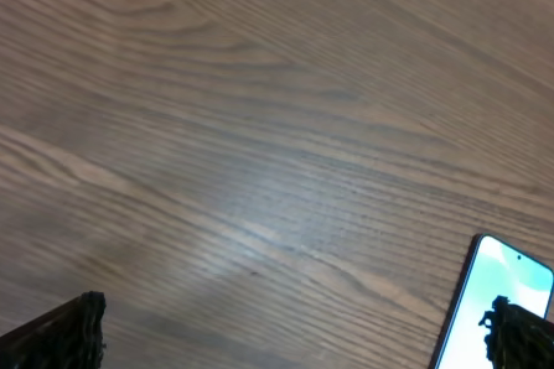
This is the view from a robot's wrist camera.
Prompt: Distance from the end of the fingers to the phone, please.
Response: 25.9 cm.

